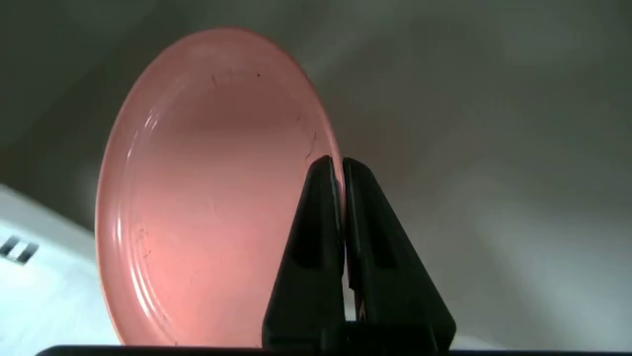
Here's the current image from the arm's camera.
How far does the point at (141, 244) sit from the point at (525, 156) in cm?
About 24 centimeters.
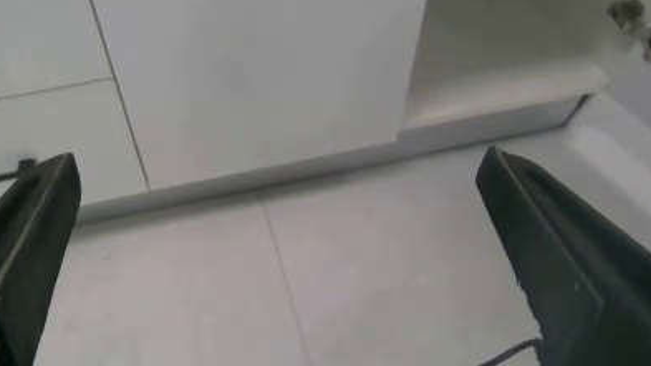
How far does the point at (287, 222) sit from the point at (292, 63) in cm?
About 29 centimeters.
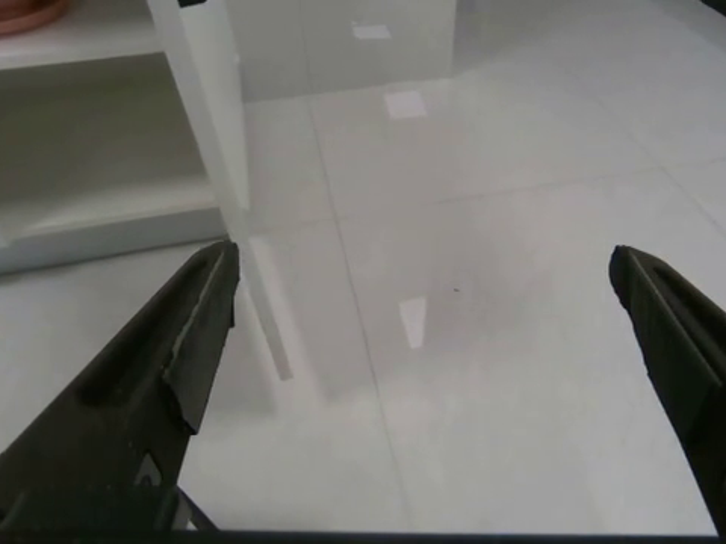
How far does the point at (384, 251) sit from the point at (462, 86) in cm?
About 57 centimeters.
